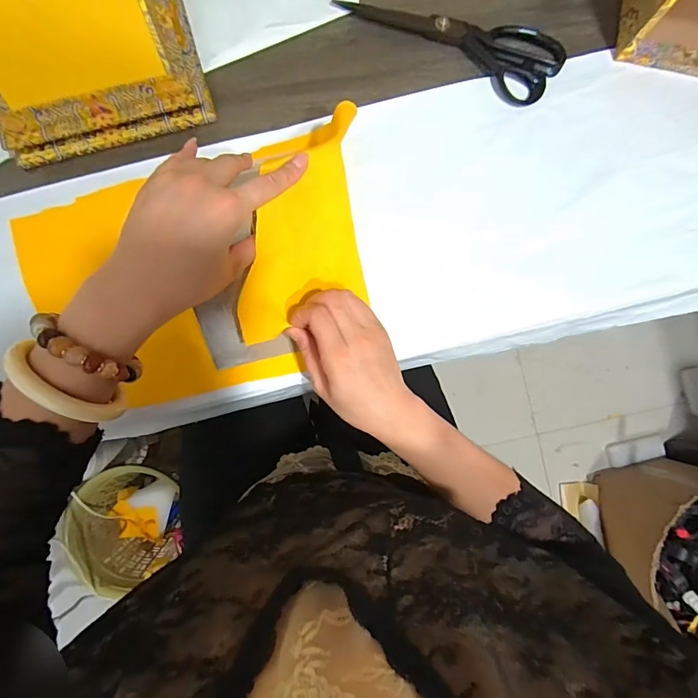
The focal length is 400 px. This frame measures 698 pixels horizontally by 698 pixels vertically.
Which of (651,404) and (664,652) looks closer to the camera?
(664,652)

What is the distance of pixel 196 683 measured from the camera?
0.196m

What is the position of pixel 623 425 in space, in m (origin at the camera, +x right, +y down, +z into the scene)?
(0.773, 0.216, 1.155)

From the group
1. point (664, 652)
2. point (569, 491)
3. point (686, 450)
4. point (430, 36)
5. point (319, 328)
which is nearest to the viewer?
point (664, 652)

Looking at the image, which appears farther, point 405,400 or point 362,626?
point 405,400

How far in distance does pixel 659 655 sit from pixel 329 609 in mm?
163

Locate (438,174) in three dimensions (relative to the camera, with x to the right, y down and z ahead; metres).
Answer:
(0.103, -0.203, 0.475)

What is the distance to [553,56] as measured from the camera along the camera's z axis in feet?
1.443

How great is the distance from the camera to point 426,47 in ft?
1.439

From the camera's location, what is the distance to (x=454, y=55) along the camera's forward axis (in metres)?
0.439

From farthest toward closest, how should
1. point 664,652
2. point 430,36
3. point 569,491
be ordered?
point 569,491
point 430,36
point 664,652

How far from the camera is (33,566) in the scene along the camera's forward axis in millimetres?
282

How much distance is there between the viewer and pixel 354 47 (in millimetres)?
433

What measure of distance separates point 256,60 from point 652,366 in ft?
4.170

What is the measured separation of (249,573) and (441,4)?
22.76 inches

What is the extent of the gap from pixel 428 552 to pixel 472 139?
42.8 centimetres

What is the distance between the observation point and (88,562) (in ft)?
2.646

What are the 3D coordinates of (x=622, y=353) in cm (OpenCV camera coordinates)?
(77.5, 1.4, 117.0)

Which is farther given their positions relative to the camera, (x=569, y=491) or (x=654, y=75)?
(x=569, y=491)

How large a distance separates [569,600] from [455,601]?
0.223 feet

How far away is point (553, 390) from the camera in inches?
45.19

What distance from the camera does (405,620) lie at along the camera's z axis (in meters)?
0.223

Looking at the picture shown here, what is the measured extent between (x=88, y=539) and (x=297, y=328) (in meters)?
0.828
